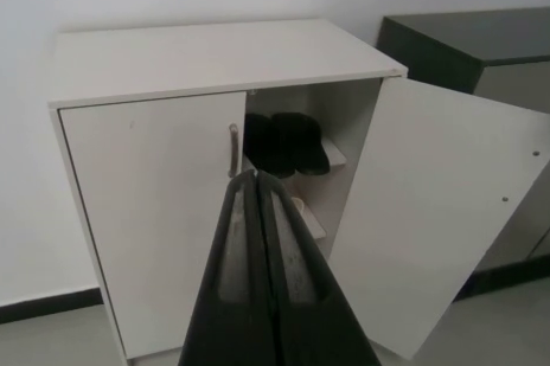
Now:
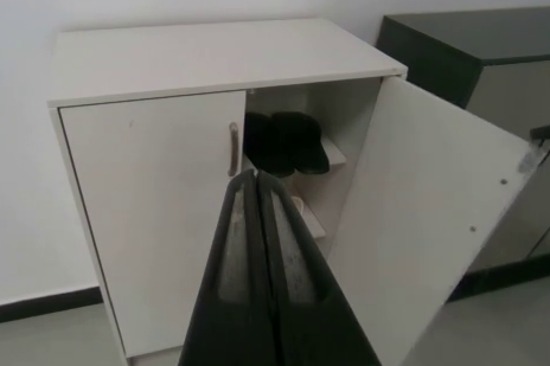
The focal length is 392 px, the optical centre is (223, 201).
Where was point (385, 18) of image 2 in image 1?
[386, 19]
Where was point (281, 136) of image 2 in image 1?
[281, 137]
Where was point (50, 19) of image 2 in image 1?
[50, 20]
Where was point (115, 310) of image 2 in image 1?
[115, 311]
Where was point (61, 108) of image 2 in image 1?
[61, 109]
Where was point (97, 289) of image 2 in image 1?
[97, 290]
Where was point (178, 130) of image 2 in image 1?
[178, 131]
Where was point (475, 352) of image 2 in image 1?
[476, 353]
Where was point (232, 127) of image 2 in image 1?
[232, 128]
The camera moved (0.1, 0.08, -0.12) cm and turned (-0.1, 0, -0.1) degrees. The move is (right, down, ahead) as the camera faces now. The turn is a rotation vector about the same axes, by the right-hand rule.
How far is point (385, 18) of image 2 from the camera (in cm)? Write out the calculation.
In image 1: (386, 19)
Lens distortion: small
Corrected for the turn = (386, 19) rotated by (0.1, 0, 0.1) degrees = (386, 18)
Parallax in x = 386 - 385 = 1 px, too small to triangulate
Depth by eye ≈ 85.2 cm
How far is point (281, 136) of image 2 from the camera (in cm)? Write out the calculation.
In image 1: (281, 137)
Lens distortion: small
Corrected for the turn = (281, 137) rotated by (0.1, 0, 0.1) degrees = (281, 136)
Parallax in x = 281 - 281 = 0 px, too small to triangulate
Depth by eye ≈ 81.7 cm
